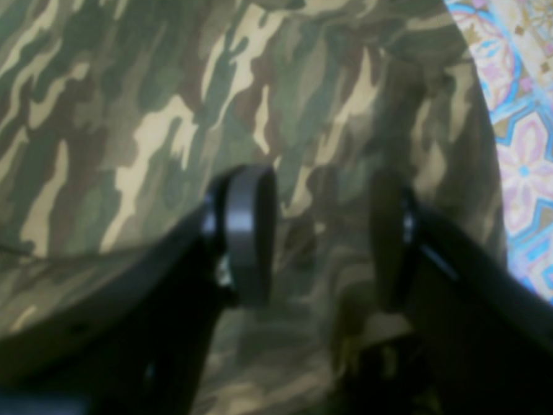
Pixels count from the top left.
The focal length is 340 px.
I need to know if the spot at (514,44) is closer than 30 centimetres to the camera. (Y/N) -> Y
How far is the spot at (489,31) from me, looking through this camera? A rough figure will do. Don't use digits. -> twenty-one centimetres
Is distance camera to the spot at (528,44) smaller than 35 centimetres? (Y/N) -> Y
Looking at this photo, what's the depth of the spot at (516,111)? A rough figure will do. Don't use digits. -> twenty centimetres
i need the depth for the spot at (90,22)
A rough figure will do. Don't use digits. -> twenty-three centimetres
